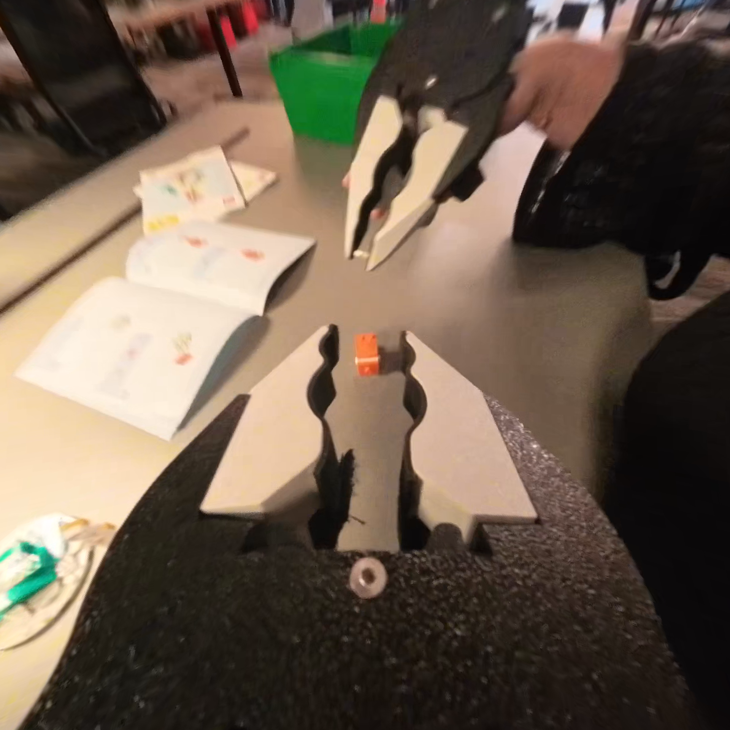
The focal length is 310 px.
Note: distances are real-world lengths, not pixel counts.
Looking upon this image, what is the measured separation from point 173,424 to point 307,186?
13.82 inches

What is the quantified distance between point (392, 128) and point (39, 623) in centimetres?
35.3

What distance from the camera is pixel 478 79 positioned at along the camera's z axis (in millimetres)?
173

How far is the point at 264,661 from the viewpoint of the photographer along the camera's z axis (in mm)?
41

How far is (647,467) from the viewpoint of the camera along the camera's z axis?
17.7cm

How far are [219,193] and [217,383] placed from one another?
1.006 ft

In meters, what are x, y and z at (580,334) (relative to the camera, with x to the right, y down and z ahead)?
(0.176, -0.025, 0.250)

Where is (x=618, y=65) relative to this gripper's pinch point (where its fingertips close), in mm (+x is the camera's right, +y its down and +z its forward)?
(174, -191, 58)

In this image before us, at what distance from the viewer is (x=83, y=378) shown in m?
0.255

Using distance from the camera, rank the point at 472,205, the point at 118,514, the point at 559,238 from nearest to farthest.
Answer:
the point at 118,514
the point at 559,238
the point at 472,205

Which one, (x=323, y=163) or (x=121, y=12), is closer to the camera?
(x=323, y=163)

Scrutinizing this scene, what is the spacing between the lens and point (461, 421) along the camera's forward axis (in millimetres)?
85

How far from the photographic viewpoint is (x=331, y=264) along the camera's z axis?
12.71 inches

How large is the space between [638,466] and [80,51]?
2370 millimetres

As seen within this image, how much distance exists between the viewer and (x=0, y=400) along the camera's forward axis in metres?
0.254

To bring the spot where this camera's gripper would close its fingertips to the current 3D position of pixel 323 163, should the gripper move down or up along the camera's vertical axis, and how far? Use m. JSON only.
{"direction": "up", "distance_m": 0.284}

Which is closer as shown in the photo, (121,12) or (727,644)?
(727,644)

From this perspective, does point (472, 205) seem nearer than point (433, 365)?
No

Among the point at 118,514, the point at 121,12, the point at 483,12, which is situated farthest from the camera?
the point at 121,12

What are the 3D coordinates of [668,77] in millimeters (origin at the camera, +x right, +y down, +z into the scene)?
(205, -194, 207)

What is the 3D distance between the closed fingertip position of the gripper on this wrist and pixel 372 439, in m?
0.090

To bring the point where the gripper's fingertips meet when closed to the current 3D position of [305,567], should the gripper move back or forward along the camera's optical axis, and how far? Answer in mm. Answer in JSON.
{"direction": "back", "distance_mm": 101}

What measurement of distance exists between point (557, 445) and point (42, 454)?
14.29 inches

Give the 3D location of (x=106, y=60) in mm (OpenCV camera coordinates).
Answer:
(-1234, -1453, 1462)

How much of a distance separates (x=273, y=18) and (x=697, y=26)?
5.525 m

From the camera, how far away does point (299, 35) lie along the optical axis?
3.221 metres

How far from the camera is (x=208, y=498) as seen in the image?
65 millimetres
